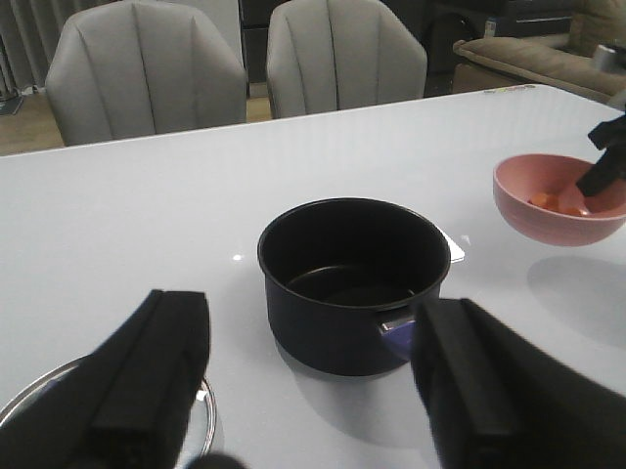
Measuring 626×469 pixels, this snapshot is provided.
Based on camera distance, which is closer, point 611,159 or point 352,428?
point 352,428

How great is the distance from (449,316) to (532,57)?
5.478ft

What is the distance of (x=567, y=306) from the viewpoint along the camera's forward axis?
471mm

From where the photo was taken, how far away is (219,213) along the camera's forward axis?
63.3 centimetres

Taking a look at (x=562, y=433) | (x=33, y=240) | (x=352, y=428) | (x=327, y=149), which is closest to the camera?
(x=562, y=433)

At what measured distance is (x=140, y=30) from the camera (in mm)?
1206

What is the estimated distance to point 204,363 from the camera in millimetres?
108

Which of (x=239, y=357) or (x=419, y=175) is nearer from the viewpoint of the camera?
(x=239, y=357)

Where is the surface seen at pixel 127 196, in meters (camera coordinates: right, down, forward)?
(-0.260, -0.022, 0.673)

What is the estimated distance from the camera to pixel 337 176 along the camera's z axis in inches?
28.52

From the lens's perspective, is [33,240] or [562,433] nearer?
[562,433]

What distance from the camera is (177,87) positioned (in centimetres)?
124.3

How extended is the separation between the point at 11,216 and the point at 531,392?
699 mm

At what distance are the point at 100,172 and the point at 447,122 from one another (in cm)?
61.3

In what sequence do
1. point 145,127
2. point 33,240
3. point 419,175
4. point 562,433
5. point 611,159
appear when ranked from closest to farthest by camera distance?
point 562,433 < point 611,159 < point 33,240 < point 419,175 < point 145,127

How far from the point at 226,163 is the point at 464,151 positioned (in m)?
0.388

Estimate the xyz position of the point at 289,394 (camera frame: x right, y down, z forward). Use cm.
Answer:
(-2.0, 14.7, 39.1)

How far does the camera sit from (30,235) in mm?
591

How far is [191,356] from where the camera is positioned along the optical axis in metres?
0.097

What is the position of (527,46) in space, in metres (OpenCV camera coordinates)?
(0.701, -0.547, 1.588)

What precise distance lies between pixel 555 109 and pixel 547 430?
1018 millimetres

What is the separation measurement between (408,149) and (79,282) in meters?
0.533

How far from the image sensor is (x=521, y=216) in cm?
45.0
